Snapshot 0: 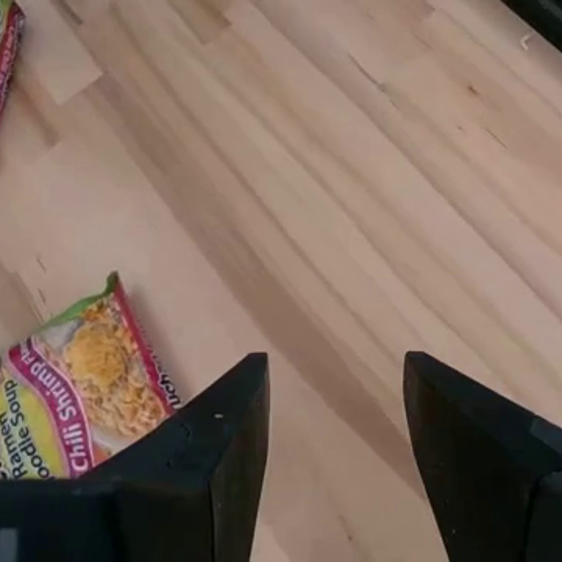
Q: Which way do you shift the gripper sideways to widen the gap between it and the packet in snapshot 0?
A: right
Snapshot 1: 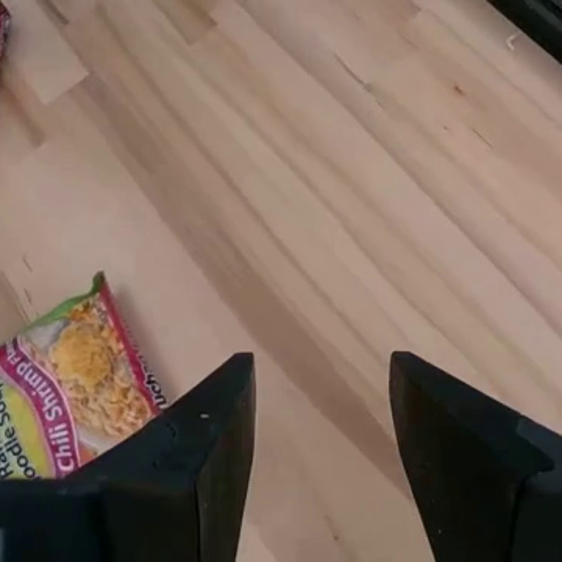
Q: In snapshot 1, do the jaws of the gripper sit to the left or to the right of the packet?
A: right
